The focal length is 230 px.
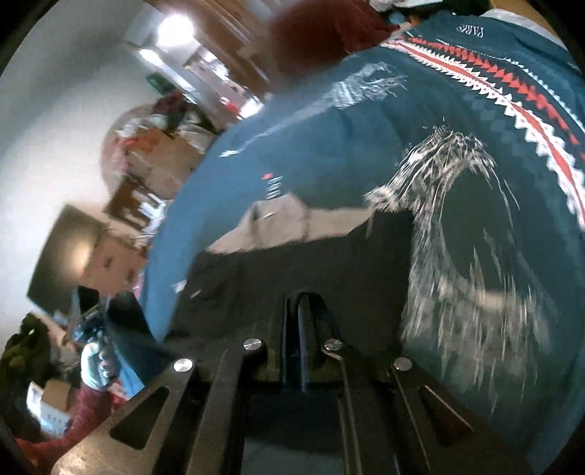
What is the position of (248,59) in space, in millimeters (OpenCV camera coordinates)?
(-349, -1476, 1321)

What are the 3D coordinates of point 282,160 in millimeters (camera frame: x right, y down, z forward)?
(-27, -226, 579)

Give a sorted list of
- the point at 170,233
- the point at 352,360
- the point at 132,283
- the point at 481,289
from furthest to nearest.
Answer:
the point at 132,283, the point at 170,233, the point at 481,289, the point at 352,360

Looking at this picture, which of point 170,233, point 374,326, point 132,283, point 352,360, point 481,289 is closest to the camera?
point 352,360

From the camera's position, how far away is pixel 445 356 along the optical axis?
172 millimetres

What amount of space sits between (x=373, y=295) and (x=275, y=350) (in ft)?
0.707

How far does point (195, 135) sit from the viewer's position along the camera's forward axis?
188.3 centimetres

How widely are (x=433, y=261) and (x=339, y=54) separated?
122.3 cm

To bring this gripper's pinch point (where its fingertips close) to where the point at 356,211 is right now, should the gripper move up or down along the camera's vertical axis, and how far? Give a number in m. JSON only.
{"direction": "up", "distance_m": 0.090}

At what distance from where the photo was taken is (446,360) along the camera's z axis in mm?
169

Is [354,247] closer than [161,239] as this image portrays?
Yes

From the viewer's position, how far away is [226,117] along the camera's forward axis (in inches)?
87.27

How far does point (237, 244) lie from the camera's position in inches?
19.84

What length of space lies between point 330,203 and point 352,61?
2.690ft

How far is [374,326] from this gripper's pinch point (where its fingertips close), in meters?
0.157

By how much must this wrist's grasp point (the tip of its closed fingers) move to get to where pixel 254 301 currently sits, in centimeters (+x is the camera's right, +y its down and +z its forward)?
(-6.8, 6.2, 25.2)

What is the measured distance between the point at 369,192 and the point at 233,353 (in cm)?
33.6

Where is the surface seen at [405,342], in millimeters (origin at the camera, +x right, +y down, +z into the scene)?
(126, 110, 213)

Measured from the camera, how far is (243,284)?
1.378 feet

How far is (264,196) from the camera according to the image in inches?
21.30

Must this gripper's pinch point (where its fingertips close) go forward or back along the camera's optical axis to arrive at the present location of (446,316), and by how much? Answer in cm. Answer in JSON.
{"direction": "forward", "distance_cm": 6.5}

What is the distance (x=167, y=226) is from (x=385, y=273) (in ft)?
2.872

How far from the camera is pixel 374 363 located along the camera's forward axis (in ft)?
0.222

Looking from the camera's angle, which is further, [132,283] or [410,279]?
[132,283]

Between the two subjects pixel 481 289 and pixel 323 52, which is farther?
pixel 323 52

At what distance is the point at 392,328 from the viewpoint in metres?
0.227

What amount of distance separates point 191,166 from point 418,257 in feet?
6.564
